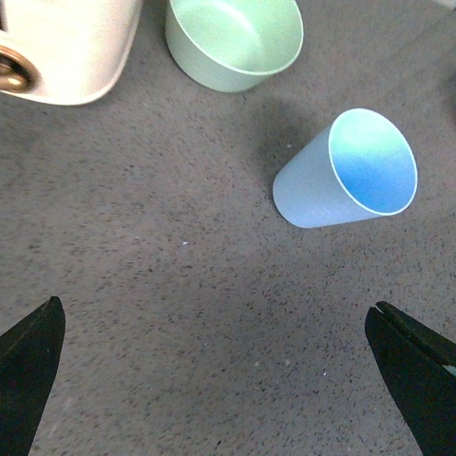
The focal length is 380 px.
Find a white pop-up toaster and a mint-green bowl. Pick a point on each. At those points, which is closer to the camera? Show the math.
White pop-up toaster: at (47, 51), depth ≈ 20.2 cm
Mint-green bowl: at (230, 45), depth ≈ 34.3 cm
Comparison: 20.2 < 34.3
Closer to the camera: white pop-up toaster
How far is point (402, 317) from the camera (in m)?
0.090
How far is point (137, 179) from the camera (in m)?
0.283
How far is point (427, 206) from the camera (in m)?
0.385
